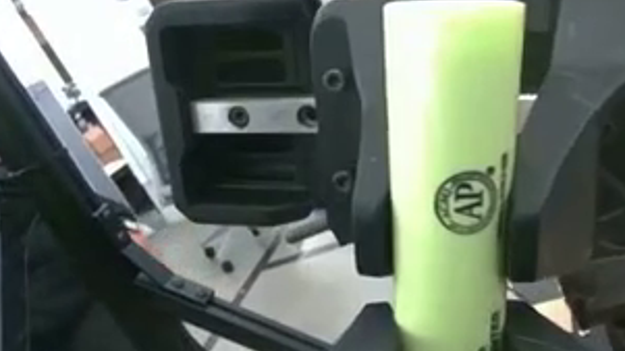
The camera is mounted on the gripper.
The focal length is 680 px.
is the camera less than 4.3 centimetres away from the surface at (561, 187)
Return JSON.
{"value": false}
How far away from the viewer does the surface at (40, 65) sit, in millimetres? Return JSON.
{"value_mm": 3980}
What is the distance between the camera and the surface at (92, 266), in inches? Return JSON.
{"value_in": 20.5}
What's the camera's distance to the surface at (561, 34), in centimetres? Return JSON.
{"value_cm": 13.3}
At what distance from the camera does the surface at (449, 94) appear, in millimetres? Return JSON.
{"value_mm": 82}
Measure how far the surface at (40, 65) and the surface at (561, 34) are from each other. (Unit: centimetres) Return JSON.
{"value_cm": 419.5}
